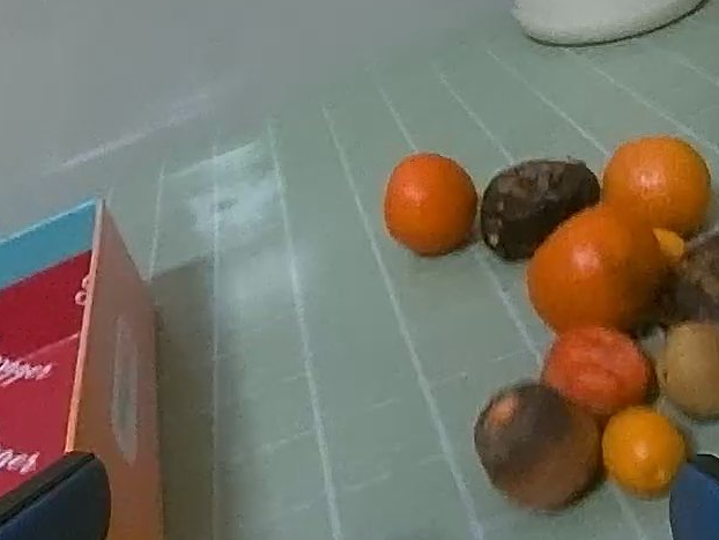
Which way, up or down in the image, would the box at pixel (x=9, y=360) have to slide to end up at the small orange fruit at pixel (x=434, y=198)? up
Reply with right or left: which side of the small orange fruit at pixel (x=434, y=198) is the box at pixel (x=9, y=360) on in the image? left
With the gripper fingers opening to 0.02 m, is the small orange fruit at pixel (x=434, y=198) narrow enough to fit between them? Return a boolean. false
